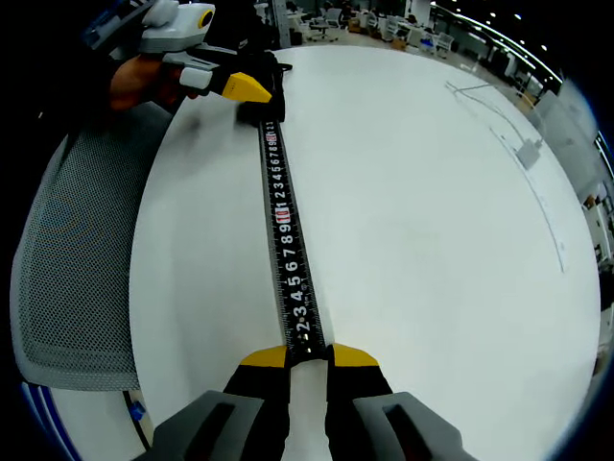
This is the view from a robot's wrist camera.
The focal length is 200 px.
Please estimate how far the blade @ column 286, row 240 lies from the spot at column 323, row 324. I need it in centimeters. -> The distance is about 6.2 cm.
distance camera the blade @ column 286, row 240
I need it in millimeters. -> I'd estimate 132 mm.
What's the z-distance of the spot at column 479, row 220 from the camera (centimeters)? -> Somewhere near 14.9 cm.
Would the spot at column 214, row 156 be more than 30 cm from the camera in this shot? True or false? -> false
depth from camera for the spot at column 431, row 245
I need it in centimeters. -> Close to 14.4 cm.
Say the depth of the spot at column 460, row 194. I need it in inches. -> The spot at column 460, row 194 sits about 6.3 in away.
